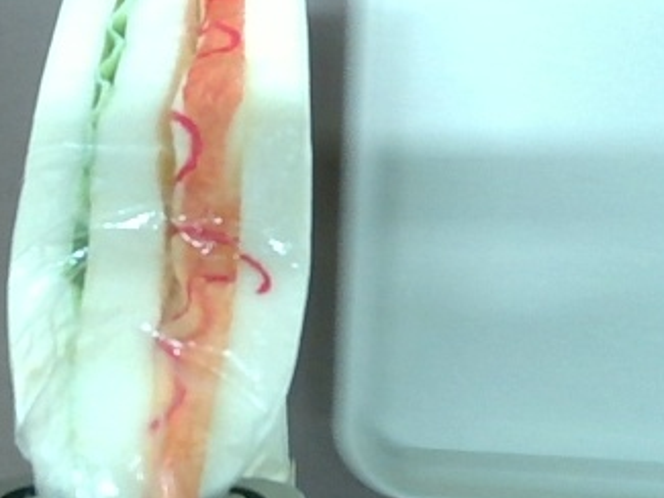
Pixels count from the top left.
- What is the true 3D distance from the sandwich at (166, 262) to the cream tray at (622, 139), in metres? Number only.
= 0.220
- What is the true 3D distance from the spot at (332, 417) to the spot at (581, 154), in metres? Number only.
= 0.140
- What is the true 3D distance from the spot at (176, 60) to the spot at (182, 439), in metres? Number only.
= 0.064
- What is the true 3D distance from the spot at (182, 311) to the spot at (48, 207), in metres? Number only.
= 0.028
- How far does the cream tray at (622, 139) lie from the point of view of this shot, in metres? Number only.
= 0.296
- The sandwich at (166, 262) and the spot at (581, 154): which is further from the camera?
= spot at (581, 154)
